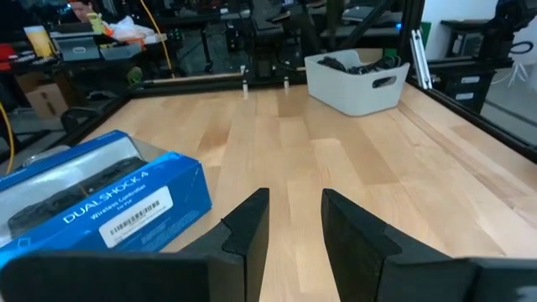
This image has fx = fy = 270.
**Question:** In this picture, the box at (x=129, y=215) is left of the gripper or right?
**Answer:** Left

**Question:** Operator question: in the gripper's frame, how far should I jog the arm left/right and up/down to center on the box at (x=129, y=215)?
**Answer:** Left by 13.6 cm, down by 7.8 cm

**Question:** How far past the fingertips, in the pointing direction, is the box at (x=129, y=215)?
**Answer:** 11.0 cm

